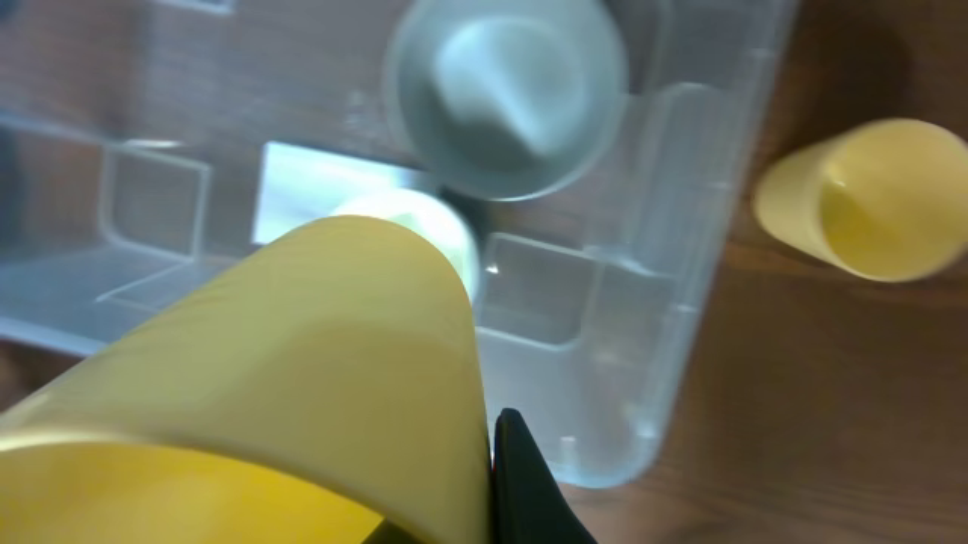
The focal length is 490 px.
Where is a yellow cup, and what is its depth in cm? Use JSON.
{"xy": [862, 198], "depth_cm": 27.2}
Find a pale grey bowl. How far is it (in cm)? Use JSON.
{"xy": [508, 77], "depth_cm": 31.0}
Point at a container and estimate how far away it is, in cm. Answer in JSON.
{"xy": [153, 88], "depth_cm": 33.6}
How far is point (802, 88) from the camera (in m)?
0.303
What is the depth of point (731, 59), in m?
0.306
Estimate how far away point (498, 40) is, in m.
0.306
